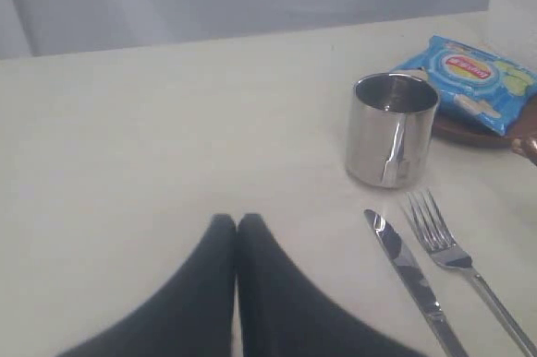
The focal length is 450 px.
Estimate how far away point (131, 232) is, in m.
0.356
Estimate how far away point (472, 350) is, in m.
0.270
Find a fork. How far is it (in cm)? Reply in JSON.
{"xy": [427, 221], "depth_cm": 35.3}
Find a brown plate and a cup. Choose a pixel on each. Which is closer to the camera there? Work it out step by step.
Brown plate: pixel (456, 131), depth ~ 43.6 cm
Cup: pixel (392, 138), depth ~ 35.4 cm
Comparison: 35.4 < 43.6
Closer to the camera: cup
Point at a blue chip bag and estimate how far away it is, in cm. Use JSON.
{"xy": [486, 89], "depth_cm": 45.4}
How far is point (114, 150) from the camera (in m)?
0.447
